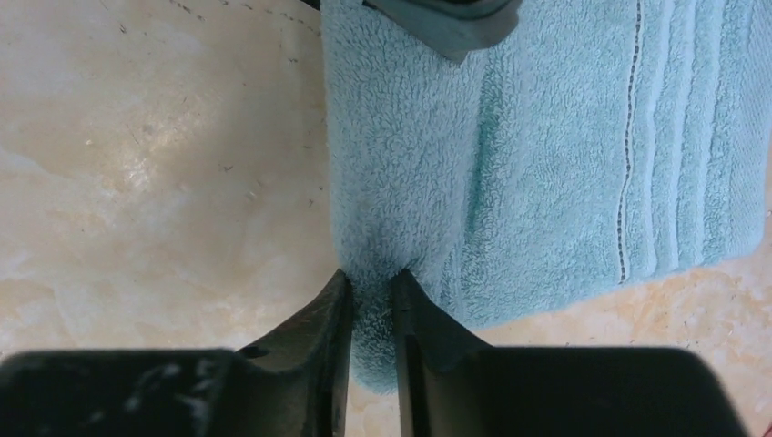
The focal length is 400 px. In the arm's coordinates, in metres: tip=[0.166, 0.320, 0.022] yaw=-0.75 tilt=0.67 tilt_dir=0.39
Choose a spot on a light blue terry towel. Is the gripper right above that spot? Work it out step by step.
Light blue terry towel: at (548, 167)
Going straight down, the gripper lands at: (375, 275)
Gap right in the picture ≈ 0.069 m
Gap up in the picture ≈ 0.039 m
Picture right, in the arm's axes = (cos(yaw), sin(yaw)) = (cos(-0.75), sin(-0.75)) = (0.732, -0.682)
Picture up, in the arm's axes = (-sin(yaw), cos(yaw)) = (0.682, 0.732)
Move = gap right × picture right + gap up × picture up = 0.069 × (0.732, -0.682) + 0.039 × (0.682, 0.732) = (0.077, -0.019) m
New position = tip + move = (0.166, 0.320) + (0.077, -0.019) = (0.243, 0.301) m
Length of the move = √(0.077² + (-0.019)²) = 0.079 m
Lined up (within 0.02 m)? 0.079 ≥ 0.02, so no
